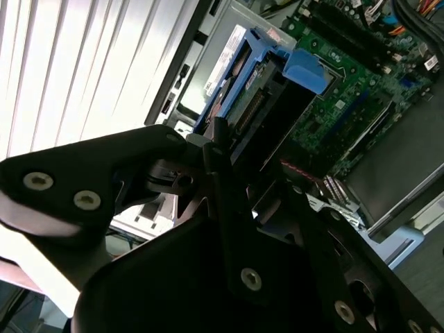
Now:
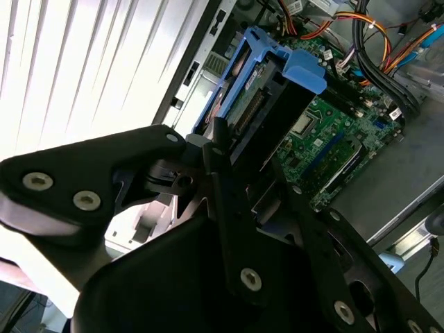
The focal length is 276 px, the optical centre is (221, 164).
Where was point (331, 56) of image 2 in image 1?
[359, 3]
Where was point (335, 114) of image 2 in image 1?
[359, 71]
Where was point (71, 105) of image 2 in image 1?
[75, 66]
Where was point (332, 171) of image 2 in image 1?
[358, 131]
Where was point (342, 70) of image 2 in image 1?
[371, 18]
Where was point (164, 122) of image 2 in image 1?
[185, 61]
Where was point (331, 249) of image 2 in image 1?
on the gripper
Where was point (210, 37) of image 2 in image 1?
out of view
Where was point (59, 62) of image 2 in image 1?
[61, 15]
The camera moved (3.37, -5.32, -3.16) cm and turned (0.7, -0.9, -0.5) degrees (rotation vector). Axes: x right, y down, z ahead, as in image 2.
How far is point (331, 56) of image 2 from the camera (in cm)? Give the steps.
Match in image 1: (359, 3)
Lens distortion: small
Without the rotation = (359, 3) rotated by (-0.7, 0.9, 0.5) degrees = (365, 7)
Parallax in y = 7 - 56 = -49 px
Pixels from centre = 7 - 164 = -157 px
Depth = (focal length * move down - pixels from centre * move ahead) / parallax = (276 * (-5.32) - (-157) * (-3.16)) / (-49) = (-1468.32 - 496.12) / (-49) = -1964.44 / (-49) = 40.1 cm
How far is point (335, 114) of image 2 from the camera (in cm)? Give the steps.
Match in image 1: (359, 71)
Lens distortion: small
Without the rotation = (359, 71) rotated by (-0.7, 0.9, 0.5) degrees = (365, 75)
Parallax in y = 75 - 114 = -39 px
Pixels from centre = 75 - 164 = -89 px
Depth = (focal length * move down - pixels from centre * move ahead) / parallax = (276 * (-5.32) - (-89) * (-3.16)) / (-39) = (-1468.32 - 281.24) / (-39) = -1749.56 / (-39) = 44.9 cm
